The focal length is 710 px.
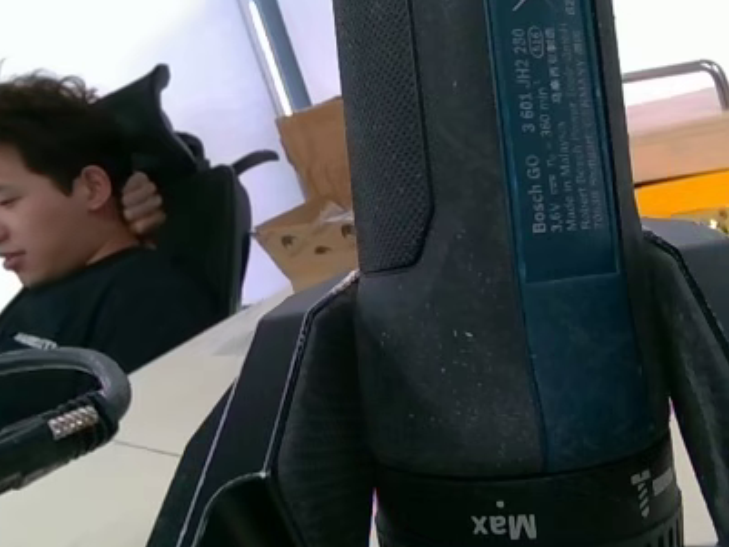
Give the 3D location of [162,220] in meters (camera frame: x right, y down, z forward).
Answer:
(-0.282, -0.075, 1.033)

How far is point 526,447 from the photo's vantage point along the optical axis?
0.243ft

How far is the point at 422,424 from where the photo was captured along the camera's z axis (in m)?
0.08

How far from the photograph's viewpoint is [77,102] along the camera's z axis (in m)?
0.96

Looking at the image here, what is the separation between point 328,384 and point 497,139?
0.105 feet

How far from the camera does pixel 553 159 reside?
0.07m

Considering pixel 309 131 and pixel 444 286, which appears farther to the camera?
pixel 309 131

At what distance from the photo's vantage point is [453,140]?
0.07m

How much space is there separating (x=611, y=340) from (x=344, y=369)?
3.1 centimetres

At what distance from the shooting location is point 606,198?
0.245 feet

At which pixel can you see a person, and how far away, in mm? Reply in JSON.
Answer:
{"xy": [59, 242], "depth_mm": 950}

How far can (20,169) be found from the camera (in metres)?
0.93

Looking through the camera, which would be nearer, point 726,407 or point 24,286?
point 726,407

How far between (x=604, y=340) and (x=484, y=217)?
1.8 centimetres

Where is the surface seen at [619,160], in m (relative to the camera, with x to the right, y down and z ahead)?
(0.028, -0.012, 0.075)

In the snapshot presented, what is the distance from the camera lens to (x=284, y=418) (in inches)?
2.71

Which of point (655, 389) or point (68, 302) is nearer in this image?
point (655, 389)
